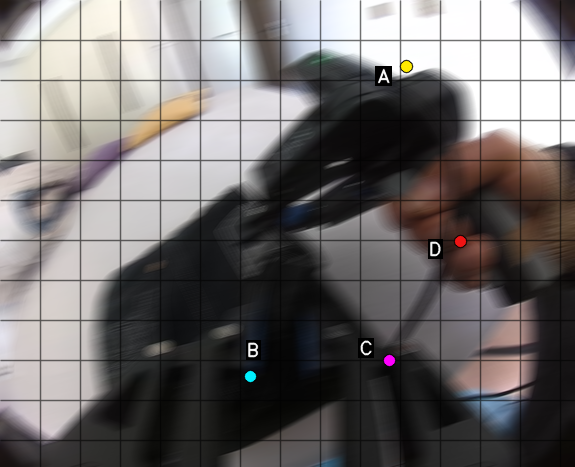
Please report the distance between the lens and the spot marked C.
~0.07 meters
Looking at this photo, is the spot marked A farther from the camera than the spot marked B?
yes
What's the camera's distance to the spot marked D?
~0.09 meters
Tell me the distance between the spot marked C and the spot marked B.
~0.05 meters
